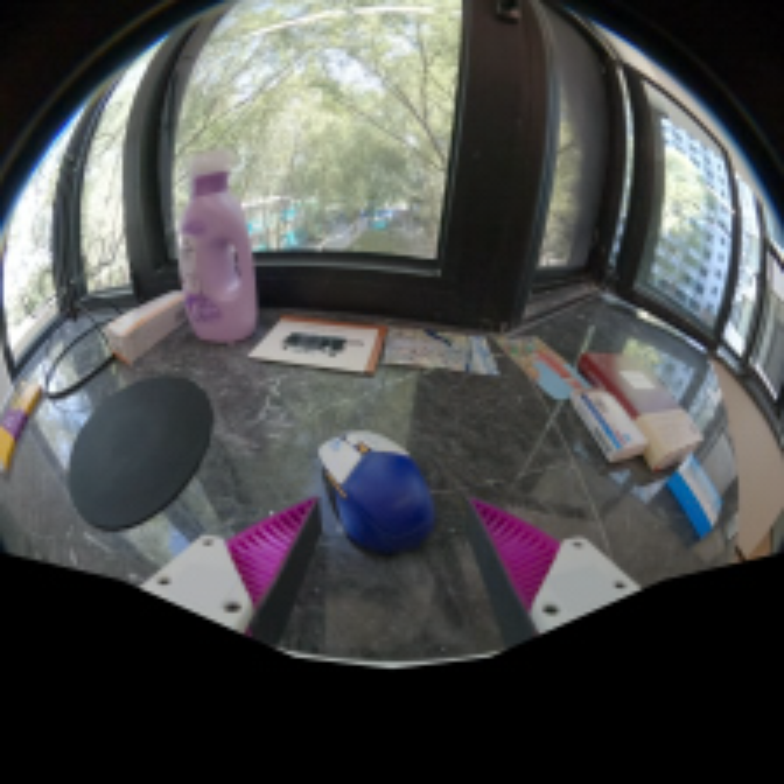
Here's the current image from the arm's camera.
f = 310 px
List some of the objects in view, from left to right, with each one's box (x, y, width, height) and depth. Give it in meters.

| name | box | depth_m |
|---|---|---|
| white small box | [105, 290, 81, 74] | 0.334 |
| purple detergent bottle | [178, 150, 81, 193] | 0.316 |
| blue computer mouse | [318, 430, 116, 123] | 0.186 |
| colorful postcard | [382, 329, 115, 45] | 0.406 |
| colorful postcard | [494, 336, 98, 63] | 0.412 |
| white small box | [570, 388, 78, 74] | 0.271 |

